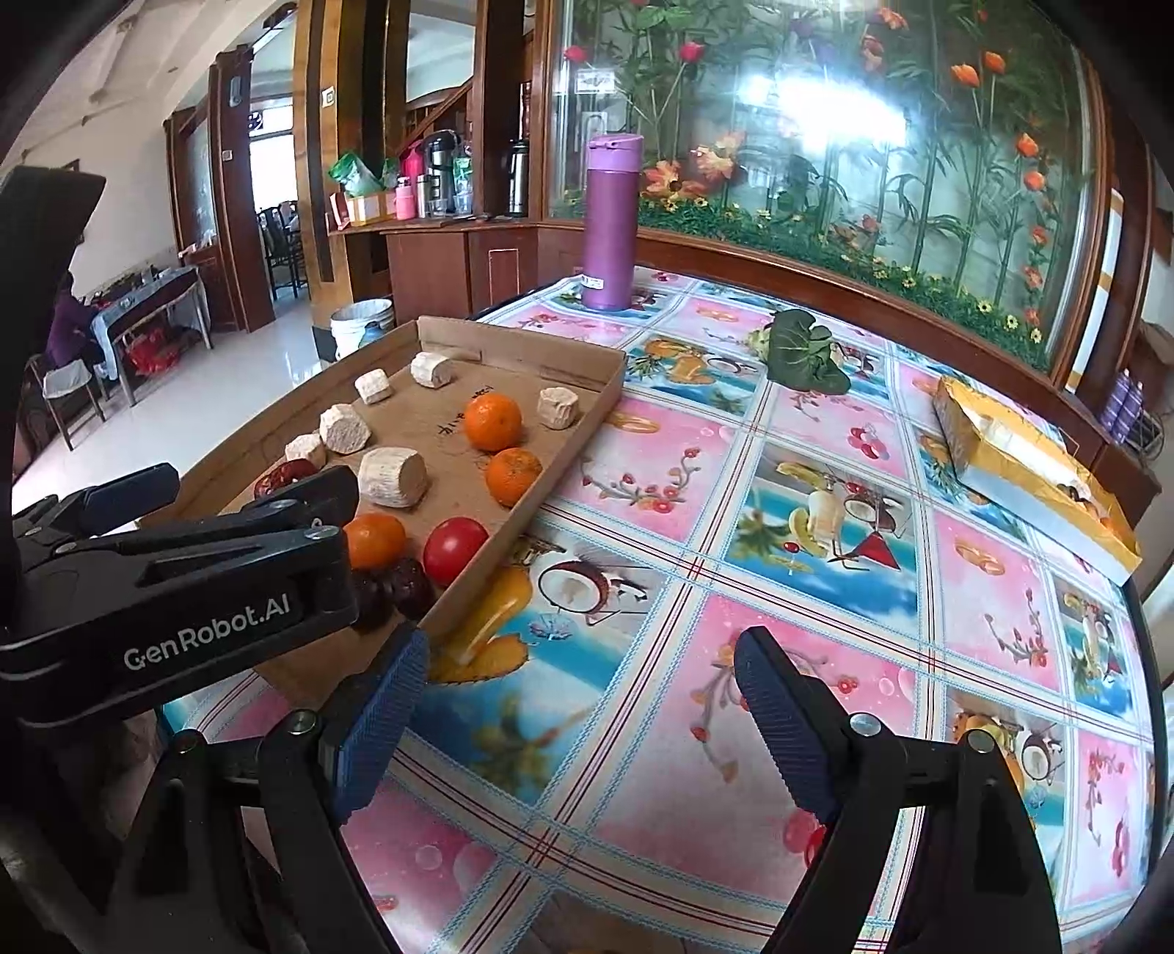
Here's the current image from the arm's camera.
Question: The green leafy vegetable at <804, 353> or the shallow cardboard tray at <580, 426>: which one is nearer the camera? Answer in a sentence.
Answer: Between the shallow cardboard tray at <580, 426> and the green leafy vegetable at <804, 353>, the nearer to the camera turns out to be the shallow cardboard tray.

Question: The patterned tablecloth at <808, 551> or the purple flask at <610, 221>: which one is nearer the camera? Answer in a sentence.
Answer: Between the purple flask at <610, 221> and the patterned tablecloth at <808, 551>, the nearer to the camera turns out to be the patterned tablecloth.

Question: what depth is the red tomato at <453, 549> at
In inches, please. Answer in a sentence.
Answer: In camera coordinates, the red tomato at <453, 549> has a depth of 7.3 in.

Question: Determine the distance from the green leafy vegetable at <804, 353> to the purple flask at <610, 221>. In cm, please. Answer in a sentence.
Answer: The Euclidean distance from the green leafy vegetable at <804, 353> to the purple flask at <610, 221> measures 25.8 cm.

